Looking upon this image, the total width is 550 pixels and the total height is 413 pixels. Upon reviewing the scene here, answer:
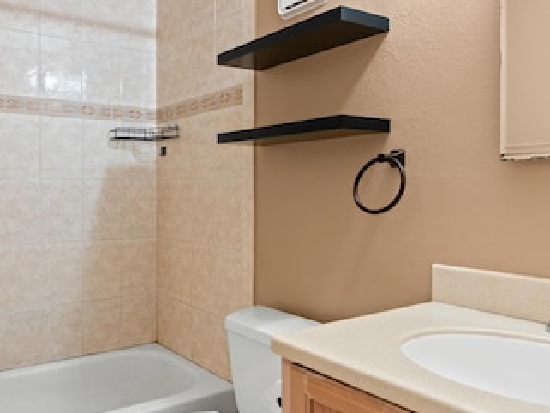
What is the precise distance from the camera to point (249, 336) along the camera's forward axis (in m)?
1.67

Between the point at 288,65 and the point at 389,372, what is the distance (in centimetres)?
126

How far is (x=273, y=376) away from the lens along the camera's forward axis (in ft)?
5.29

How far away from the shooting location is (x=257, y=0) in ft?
6.44

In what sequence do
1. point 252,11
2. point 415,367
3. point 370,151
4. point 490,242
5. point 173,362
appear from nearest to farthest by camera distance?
point 415,367 < point 490,242 < point 370,151 < point 252,11 < point 173,362

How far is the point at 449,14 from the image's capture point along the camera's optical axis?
1.36 metres

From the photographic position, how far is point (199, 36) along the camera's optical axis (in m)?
2.29

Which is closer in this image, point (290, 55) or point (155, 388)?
point (290, 55)

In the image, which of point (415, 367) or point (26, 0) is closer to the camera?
point (415, 367)

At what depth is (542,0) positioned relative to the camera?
1193mm

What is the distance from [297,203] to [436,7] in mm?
749

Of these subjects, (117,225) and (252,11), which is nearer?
(252,11)

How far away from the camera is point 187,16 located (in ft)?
7.77

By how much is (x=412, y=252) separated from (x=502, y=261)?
0.25m

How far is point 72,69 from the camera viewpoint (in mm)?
2357

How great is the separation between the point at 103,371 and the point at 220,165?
3.81 feet

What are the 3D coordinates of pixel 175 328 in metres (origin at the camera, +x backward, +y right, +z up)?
(-2.51, -0.50, -0.60)

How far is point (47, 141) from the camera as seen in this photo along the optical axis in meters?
2.29

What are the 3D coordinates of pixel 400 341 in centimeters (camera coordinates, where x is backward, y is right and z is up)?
(-102, 23, -26)

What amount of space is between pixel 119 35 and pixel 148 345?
1586 millimetres

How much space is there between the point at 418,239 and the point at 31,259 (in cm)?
172

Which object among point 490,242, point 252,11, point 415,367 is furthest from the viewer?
point 252,11

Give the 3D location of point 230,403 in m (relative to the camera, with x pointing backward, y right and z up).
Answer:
(-2.09, -0.19, -0.80)
